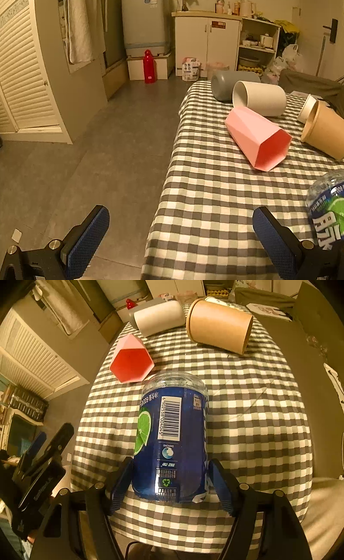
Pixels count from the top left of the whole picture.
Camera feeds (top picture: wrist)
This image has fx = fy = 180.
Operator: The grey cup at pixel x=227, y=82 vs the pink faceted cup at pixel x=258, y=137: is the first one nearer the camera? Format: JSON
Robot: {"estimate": false}
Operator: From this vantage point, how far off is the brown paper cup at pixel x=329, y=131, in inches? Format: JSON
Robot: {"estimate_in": 7.7}
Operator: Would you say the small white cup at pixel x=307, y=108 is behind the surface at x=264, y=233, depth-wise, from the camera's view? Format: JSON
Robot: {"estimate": true}
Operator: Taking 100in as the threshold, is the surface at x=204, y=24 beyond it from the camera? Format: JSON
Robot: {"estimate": false}
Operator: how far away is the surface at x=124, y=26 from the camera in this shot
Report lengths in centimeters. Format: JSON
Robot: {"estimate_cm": 156.8}
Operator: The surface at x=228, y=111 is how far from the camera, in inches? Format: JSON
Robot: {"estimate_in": 13.4}
